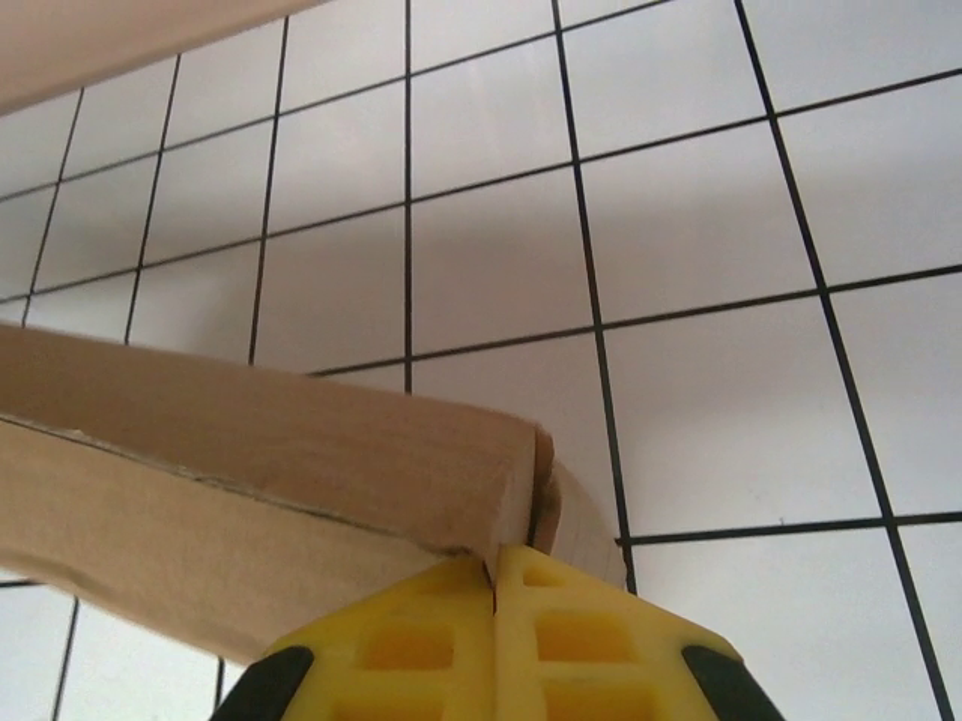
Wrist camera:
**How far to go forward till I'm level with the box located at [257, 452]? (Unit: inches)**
0.6 inches ahead.

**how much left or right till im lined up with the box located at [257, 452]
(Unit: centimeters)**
4.0 centimeters left, roughly.

